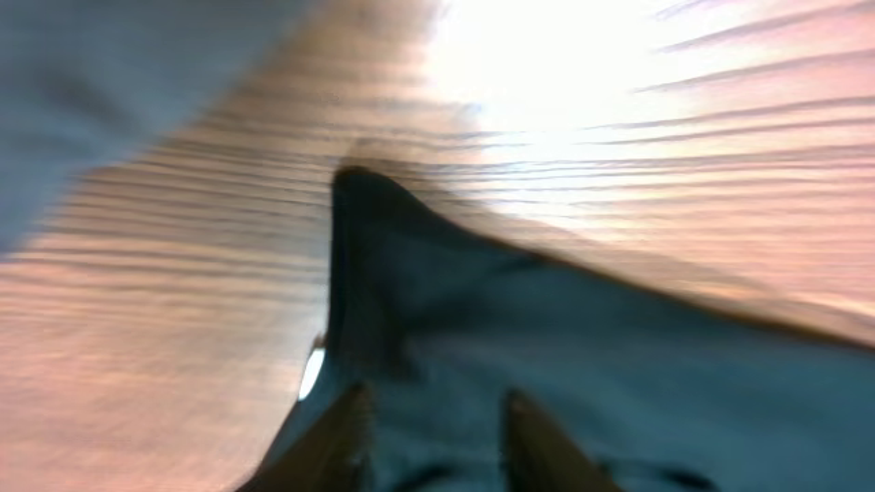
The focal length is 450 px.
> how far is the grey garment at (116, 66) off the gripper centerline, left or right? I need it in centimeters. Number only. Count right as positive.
-10.8
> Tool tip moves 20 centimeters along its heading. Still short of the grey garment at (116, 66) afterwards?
No.
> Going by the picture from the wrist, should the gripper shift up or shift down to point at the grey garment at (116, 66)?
up
